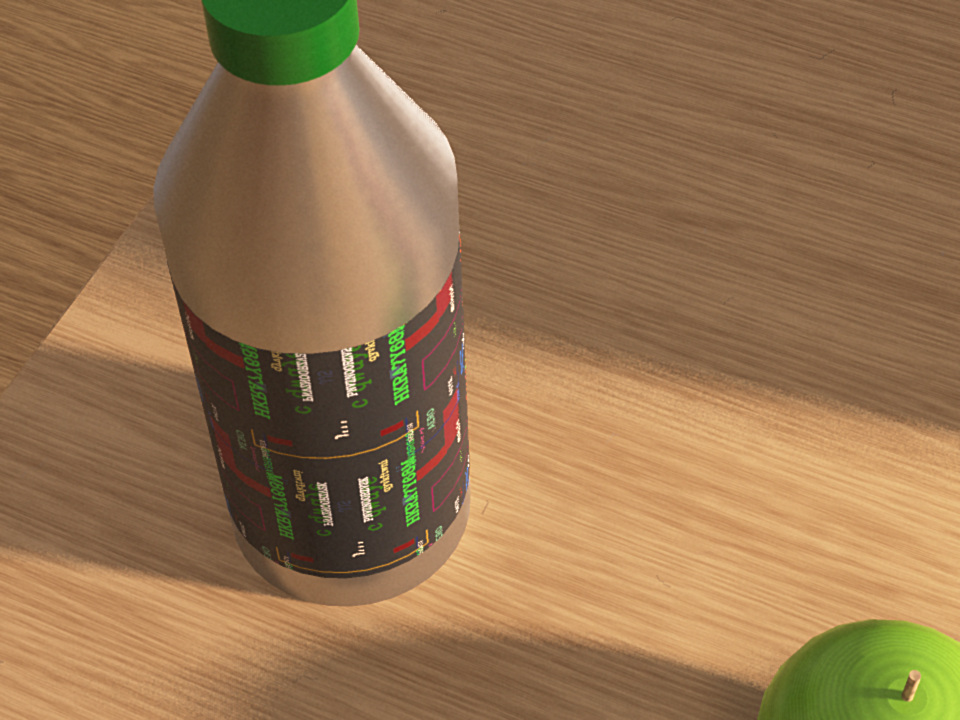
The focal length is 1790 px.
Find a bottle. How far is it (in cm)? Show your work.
Position in the image: (321, 303)
Endpoints: (178, 307), (462, 295)
Size in the image = sqrt((462 - 178)**2 + (307 - 295)**2) = 284 px
Real size ~ 6.4 cm
Distance from the camera = focal length * real size / size in the image = 1790 * 6.4 / 284 = 40.3 cm
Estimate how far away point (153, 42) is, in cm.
162.5
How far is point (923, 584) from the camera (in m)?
0.48
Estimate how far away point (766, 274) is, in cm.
54.1
